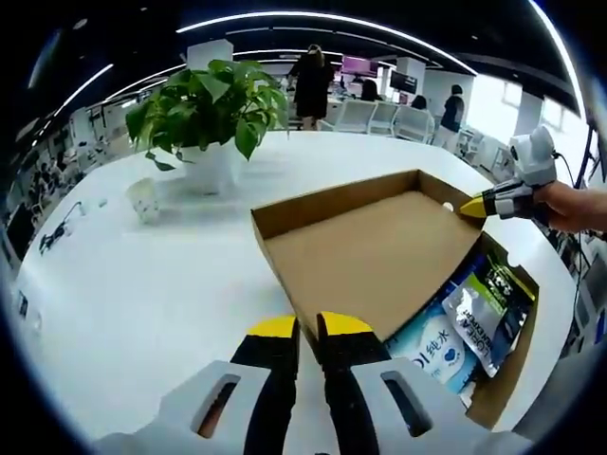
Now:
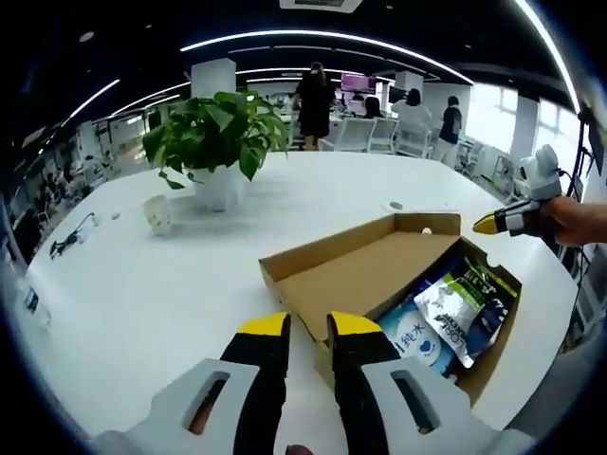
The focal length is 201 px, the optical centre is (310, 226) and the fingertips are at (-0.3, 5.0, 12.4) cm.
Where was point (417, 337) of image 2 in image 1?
[442, 346]
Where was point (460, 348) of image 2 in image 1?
[485, 356]
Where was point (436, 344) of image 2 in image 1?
[461, 352]
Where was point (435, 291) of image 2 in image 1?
[461, 293]
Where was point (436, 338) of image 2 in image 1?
[461, 346]
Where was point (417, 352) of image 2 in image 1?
[442, 361]
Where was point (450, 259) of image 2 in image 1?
[474, 257]
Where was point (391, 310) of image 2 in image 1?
[416, 316]
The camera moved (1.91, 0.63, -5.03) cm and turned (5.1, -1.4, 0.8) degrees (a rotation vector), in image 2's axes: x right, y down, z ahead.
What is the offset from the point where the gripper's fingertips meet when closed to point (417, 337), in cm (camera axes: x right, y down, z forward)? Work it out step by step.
In image 1: (442, 346)
Lens distortion: too large to triangulate
Estimated depth ≈ 18.4 cm
Right of the camera ≈ 12.5 cm
Down from the camera ≈ 13.1 cm
From the fingertips = (right, down, depth) - fingertips = (12.5, 13.1, 18.4) - (-0.3, 5.0, 12.4) = (12.8, 8.1, 6.0) cm
Would closing now pinch that exact spot? no
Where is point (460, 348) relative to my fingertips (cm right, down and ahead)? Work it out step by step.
In image 1: (485, 356)
Lens distortion: too large to triangulate
Estimated depth ≈ 14.5 cm
Right of the camera ≈ 16.9 cm
Down from the camera ≈ 13.7 cm
From the fingertips = (right, down, depth) - fingertips = (16.9, 13.7, 14.5) - (-0.3, 5.0, 12.4) = (17.2, 8.7, 2.1) cm
Would closing now pinch that exact spot? no
